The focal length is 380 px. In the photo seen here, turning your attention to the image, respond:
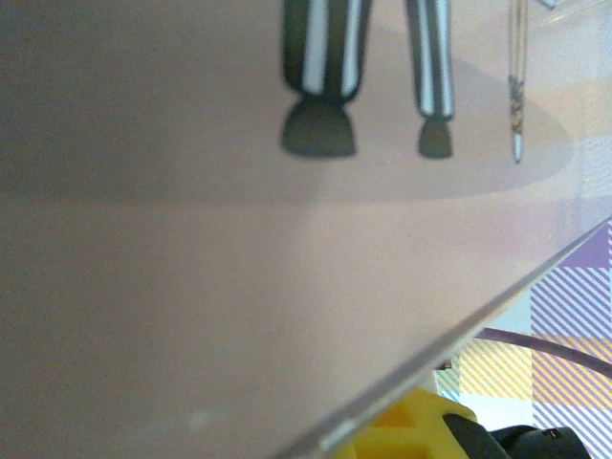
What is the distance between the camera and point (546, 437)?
8.45 inches

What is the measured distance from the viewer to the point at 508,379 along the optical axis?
19.53 inches

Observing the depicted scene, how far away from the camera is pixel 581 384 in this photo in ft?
1.538

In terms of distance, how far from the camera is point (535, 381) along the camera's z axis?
1.593ft

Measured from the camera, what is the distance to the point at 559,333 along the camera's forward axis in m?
0.481

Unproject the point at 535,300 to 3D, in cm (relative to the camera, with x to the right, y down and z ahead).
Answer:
(31.1, 9.3, 49.2)

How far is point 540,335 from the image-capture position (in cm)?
48.7

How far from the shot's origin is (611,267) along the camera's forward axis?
0.468 m

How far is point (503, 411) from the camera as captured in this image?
19.50 inches

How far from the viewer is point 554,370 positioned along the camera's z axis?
48.0cm

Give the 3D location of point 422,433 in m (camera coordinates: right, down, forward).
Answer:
(0.019, 0.031, 0.057)

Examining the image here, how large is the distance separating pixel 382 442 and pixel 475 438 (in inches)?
0.55

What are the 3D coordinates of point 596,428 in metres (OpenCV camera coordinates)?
(0.366, 0.245, 0.461)
